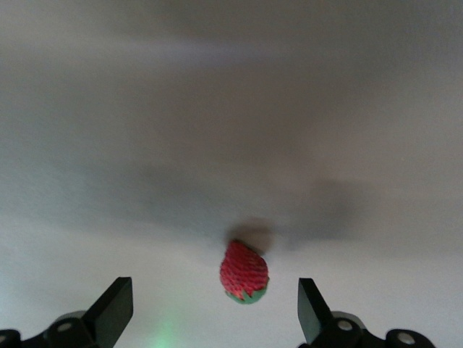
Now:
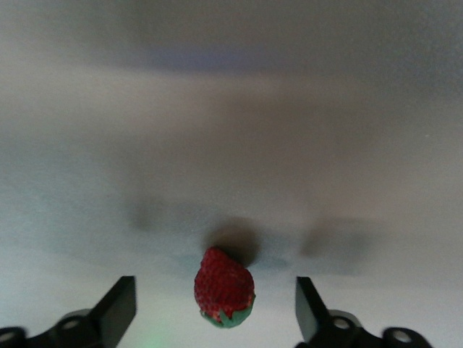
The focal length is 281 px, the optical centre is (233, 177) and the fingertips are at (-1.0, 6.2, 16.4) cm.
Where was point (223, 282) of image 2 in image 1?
[243, 268]
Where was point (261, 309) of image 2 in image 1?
[274, 288]
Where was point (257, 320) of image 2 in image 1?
[270, 297]
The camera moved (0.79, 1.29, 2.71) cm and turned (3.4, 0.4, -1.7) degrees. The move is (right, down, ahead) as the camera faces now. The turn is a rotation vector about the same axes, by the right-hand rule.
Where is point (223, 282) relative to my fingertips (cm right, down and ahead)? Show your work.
In image 1: (243, 268)
Lens distortion: small
Without the rotation = (243, 268) rotated by (-3.4, -0.4, 1.7) degrees = (238, 287)
Shift in x = 238 - 223 = 15 px
Pixels from centre = 238 - 233 = 5 px
Depth = (focal length × move right - pixels from centre × move ahead) / shift = (281 × 0.79 - 5 × 2.71) / 15 = (221.99 - 13.55) / 15 = 208.44 / 15 = 13.9 cm
Right of the camera = (x - centre x) × depth / focal length = (223 - 233) × 13.9 / 281 = -0.5 cm
Down from the camera = (y - centre y) × depth / focal length = (282 - 177) × 13.9 / 281 = 5.2 cm
From the fingertips = (right, down, depth) - fingertips = (-0.5, 5.2, 13.9) - (-1.0, 6.2, 16.4) = (0.5, -1.0, -2.5) cm
Between the fingers? maybe
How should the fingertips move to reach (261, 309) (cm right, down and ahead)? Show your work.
In image 1: (274, 288)
Lens distortion: small
Without the rotation = (274, 288) rotated by (-3.4, -0.4, 1.7) degrees = (269, 309)
Shift in x = 269 - 261 = 8 px, too small to triangulate
Depth by eye ≈ 17.9 cm
Right of the camera = (x - centre x) × depth / focal length = (261 - 233) × 17.9 / 281 = 1.8 cm
Down from the camera = (y - centre y) × depth / focal length = (309 - 177) × 17.9 / 281 = 8.4 cm
From the fingertips = (right, down, depth) - fingertips = (1.8, 8.4, 17.9) - (-1.0, 6.2, 16.4) = (2.8, 2.2, 1.5) cm
Between the fingers? no
